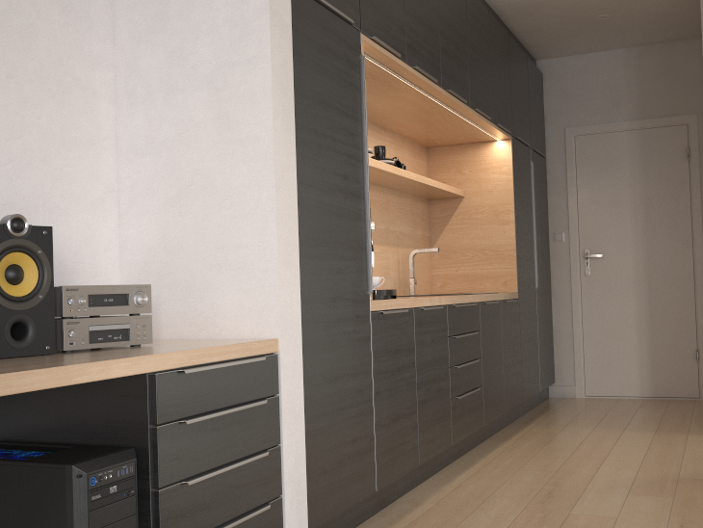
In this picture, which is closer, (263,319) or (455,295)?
(263,319)

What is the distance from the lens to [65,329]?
2.20m

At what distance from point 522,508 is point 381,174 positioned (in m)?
1.96

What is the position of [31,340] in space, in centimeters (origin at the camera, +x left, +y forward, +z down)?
(80, 211, 19)

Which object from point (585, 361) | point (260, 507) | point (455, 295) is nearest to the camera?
point (260, 507)

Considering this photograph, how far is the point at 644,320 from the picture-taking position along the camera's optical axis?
257 inches

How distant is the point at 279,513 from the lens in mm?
2572

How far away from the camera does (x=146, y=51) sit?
9.28ft

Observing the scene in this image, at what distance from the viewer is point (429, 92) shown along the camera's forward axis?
4.32m

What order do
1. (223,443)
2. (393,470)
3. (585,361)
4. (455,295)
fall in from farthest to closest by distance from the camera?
(585,361) > (455,295) > (393,470) > (223,443)

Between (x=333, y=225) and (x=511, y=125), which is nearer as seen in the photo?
(x=333, y=225)

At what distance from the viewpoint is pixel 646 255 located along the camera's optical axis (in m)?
6.54

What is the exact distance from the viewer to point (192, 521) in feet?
7.06

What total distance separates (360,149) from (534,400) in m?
3.58

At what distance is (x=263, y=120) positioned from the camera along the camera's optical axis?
2.65 metres

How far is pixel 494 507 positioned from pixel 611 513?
451 mm

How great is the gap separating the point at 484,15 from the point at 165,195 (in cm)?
307

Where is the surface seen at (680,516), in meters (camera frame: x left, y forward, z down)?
(-1.23, 3.21, 0.95)

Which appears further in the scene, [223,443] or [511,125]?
[511,125]

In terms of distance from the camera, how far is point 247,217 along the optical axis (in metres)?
2.67

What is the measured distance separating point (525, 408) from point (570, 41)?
2.73m

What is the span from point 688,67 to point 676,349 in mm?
2114

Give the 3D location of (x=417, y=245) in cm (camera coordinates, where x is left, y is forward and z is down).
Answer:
(-44, 568, -12)
